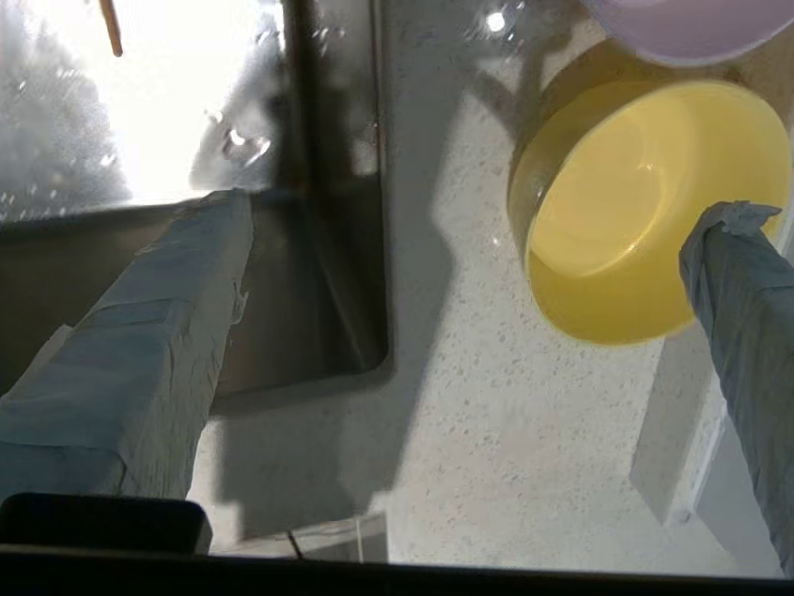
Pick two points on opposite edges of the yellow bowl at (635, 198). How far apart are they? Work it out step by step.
Real size ≈ 11.8 cm
Edges: (543, 313), (729, 83)
Size in the image = √((729 - 543)² + (313 - 83)²) = 296 px
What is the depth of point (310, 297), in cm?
38.1
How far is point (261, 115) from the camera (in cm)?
43.3
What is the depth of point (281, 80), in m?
0.42
